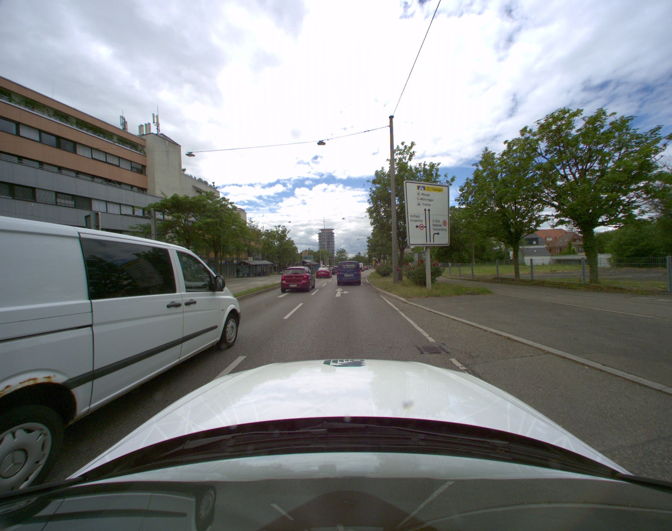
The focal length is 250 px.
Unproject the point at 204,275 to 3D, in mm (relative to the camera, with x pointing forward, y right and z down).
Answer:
(4000, -2158, 182)

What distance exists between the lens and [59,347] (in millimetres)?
1820

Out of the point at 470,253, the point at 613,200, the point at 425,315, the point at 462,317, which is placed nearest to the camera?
the point at 462,317

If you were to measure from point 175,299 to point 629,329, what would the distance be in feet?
24.9

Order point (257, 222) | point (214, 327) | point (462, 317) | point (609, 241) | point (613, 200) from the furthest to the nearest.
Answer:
point (257, 222) > point (609, 241) > point (613, 200) > point (462, 317) > point (214, 327)

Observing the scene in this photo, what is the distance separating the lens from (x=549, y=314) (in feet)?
20.4

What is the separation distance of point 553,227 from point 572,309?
6.21 meters

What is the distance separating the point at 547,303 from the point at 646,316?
6.99 ft

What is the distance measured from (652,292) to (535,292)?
2934 mm

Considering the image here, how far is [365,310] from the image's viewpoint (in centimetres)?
845

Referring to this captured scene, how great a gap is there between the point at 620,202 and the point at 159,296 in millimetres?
15662

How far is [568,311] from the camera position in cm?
645

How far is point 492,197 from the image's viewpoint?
12349 millimetres

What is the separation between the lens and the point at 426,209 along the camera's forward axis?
476 inches

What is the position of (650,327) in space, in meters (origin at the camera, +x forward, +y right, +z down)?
(4.78, 5.89, 1.18)

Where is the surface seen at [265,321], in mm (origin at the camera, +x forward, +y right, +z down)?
(7000, -2083, 1569)

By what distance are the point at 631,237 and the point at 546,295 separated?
35.4 m

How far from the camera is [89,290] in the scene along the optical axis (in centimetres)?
210

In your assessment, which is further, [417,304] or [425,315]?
[417,304]

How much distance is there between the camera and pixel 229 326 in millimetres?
4715

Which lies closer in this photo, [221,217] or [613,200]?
[613,200]

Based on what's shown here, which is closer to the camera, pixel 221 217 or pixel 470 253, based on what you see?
pixel 221 217

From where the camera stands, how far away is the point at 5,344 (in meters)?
1.56
